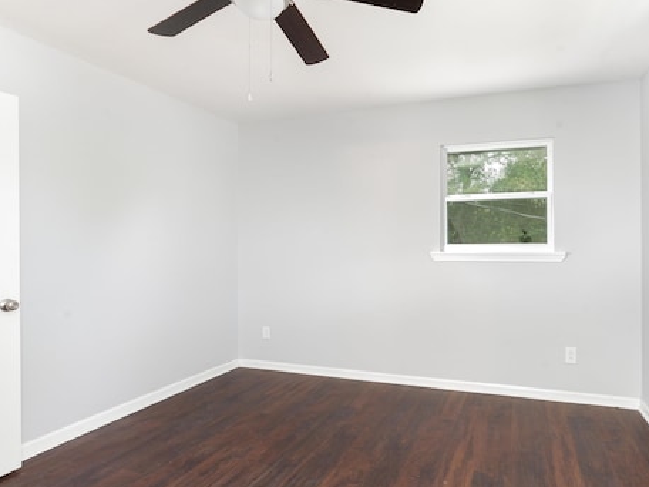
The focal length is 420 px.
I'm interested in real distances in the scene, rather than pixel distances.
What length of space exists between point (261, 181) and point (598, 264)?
3.17 meters

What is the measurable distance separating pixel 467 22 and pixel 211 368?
3.57m

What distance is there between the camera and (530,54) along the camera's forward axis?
259cm

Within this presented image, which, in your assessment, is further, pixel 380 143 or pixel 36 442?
pixel 380 143

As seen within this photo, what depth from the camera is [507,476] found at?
2128 mm

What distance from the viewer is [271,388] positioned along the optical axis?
3730 mm

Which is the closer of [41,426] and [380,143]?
[41,426]

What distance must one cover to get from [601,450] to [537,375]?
0.87 m

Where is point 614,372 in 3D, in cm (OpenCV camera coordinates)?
(223, 99, 292)

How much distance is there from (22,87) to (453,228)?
315 cm

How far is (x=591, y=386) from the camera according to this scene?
2.99 meters

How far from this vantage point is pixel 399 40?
2506mm

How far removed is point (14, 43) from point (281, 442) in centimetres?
288

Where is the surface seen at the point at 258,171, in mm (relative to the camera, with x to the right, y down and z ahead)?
(-648, -729, 4369)

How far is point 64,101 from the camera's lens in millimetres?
2946

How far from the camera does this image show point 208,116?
13.5ft

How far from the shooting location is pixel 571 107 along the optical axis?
3.07m

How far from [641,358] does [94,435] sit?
3930 millimetres

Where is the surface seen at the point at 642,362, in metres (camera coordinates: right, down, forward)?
(2.39, 0.89, 2.83)

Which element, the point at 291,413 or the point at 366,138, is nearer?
the point at 291,413

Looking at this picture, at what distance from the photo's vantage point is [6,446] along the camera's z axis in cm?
249
